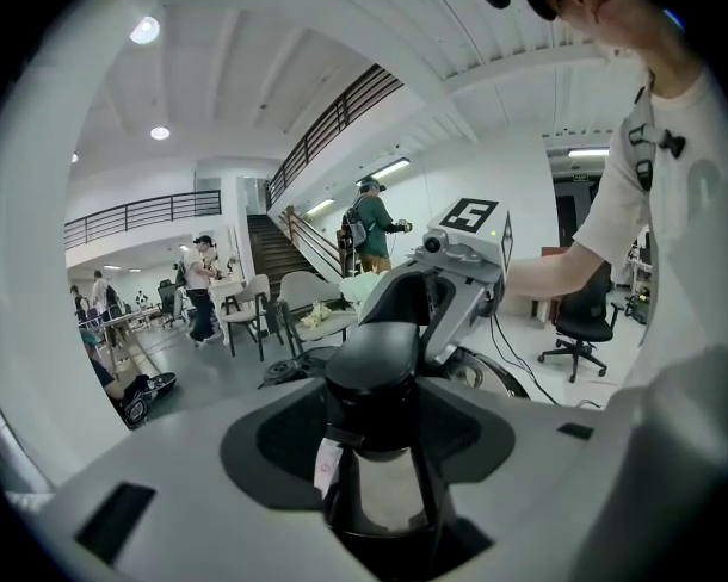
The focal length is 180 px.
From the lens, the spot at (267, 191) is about 15.6 feet away.
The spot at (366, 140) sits 6.6 feet from the camera.
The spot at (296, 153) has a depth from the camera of 11.3 feet.
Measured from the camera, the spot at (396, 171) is 10.1 feet away.
